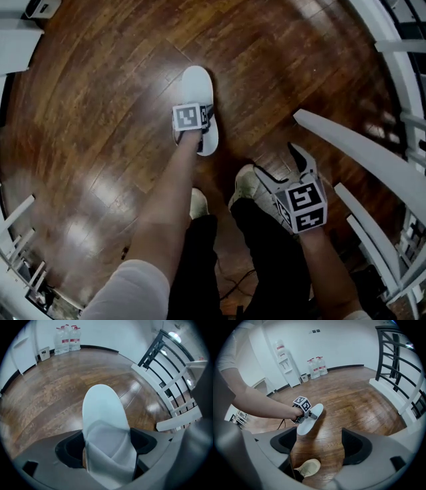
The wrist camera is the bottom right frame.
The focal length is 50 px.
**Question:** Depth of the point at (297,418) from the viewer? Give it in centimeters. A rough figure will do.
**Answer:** Around 29 cm.

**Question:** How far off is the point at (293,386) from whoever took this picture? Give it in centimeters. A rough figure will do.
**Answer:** About 131 cm from the camera.

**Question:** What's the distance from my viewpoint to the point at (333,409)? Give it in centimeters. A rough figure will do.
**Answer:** Depth: 54 cm.

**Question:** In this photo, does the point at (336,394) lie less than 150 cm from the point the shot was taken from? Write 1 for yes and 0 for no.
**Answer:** 1

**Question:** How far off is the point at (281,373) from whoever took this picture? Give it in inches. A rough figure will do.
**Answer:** It's about 49 in away.

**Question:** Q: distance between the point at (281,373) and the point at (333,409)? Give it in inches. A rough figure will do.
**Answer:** Close to 74 in.

